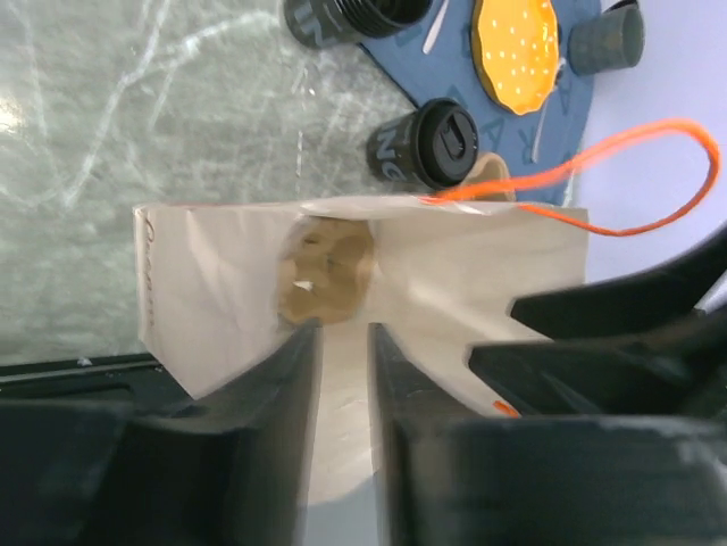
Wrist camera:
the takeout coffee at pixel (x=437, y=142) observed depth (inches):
17
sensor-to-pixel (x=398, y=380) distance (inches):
4
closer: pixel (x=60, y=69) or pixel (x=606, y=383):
pixel (x=606, y=383)
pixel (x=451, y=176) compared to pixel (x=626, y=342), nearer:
pixel (x=626, y=342)
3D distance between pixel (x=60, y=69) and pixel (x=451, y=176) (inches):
13
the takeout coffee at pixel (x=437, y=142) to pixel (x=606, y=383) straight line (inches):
12
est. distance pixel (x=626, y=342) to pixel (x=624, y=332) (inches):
3
